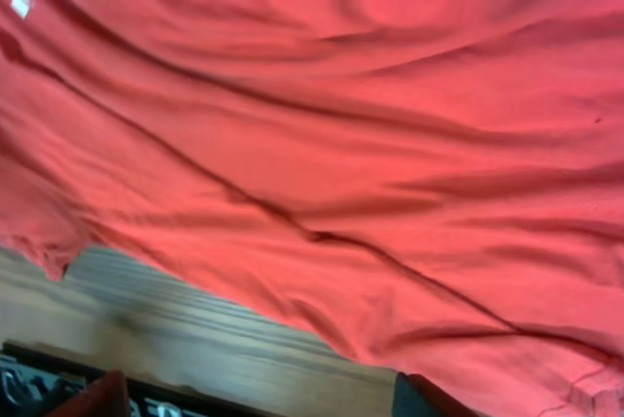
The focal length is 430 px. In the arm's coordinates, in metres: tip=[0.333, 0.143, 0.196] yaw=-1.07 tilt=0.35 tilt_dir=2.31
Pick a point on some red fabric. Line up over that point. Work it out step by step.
Red fabric: pixel (396, 166)
Spot straight below the gripper: (384, 139)
Offset right in the image ≈ 0.009 m
Offset up in the image ≈ -0.016 m
Image right, in the arm's axes = (cos(yaw), sin(yaw)) = (cos(-1.07), sin(-1.07)) = (0.480, -0.877)
Image up, in the arm's axes = (-sin(yaw), cos(yaw)) = (0.877, 0.480)
Move = offset right × image right + offset up × image up = 0.009 × (0.480, -0.877) + (-0.016) × (0.877, 0.480) = (-0.010, -0.016) m
Goal = tip + move = (0.333, 0.143) + (-0.010, -0.016) = (0.323, 0.127) m
Length of the move = √((-0.010)² + (-0.016)²) = 0.019 m
Lined up before the move (within 0.02 m)? 0.019 < 0.02, so yes
